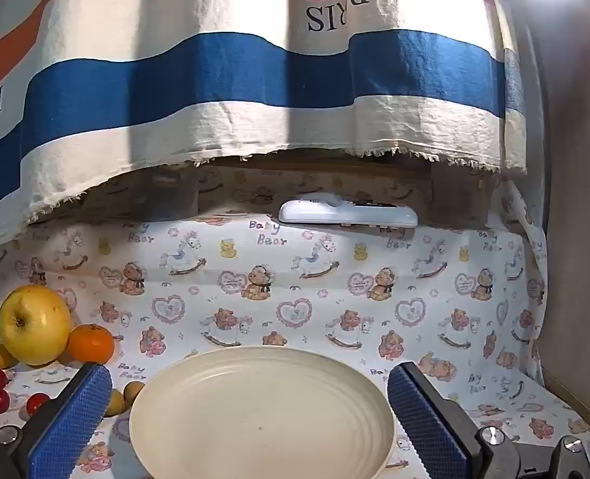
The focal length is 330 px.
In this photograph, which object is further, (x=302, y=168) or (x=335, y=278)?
(x=302, y=168)

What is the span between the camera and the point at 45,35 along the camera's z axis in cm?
17.4

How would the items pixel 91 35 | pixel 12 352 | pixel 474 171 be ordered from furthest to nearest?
pixel 474 171
pixel 12 352
pixel 91 35

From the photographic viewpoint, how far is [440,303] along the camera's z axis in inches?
13.60

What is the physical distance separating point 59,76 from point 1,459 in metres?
0.256

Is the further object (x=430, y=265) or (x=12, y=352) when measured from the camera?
(x=430, y=265)

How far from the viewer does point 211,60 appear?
0.771 ft

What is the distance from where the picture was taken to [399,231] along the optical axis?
1.099 feet

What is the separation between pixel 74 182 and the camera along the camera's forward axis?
8.11 inches

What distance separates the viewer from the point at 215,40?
233 mm

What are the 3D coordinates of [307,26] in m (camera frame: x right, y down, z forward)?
(0.022, -0.247, 0.327)

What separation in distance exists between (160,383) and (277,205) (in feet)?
0.818

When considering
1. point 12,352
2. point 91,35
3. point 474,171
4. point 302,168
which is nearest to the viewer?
point 91,35

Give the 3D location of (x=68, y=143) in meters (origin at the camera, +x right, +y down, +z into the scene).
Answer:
(-0.165, -0.077, 0.198)

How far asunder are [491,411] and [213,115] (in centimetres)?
39.3

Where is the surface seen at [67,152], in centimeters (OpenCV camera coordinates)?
(-16.5, -6.9, 19.9)

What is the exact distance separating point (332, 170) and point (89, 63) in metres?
0.334

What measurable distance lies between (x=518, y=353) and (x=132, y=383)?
0.459m

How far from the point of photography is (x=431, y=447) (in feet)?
0.232

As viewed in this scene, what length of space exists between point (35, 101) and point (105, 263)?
0.186 m

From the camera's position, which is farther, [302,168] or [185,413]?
[302,168]

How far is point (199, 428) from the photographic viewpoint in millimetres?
213

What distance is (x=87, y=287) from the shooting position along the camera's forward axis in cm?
31.1
